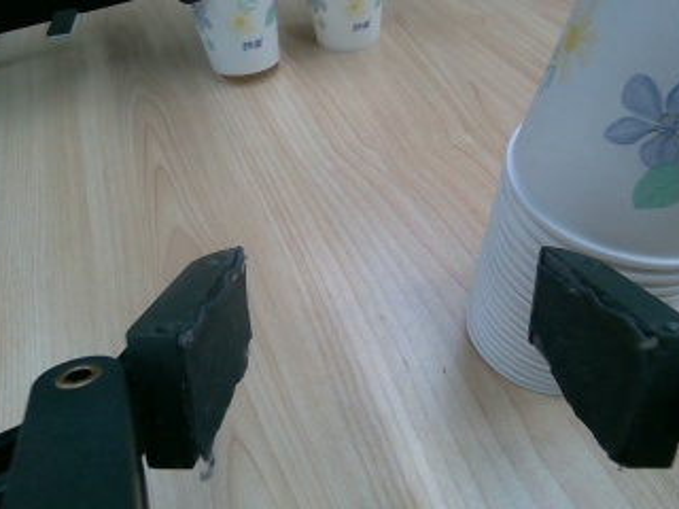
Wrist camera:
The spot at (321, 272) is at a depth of 24 cm.
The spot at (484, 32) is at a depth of 37 cm.
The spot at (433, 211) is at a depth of 26 cm.
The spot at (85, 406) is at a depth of 6 cm.
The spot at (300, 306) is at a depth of 23 cm.
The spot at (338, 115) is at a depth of 32 cm.
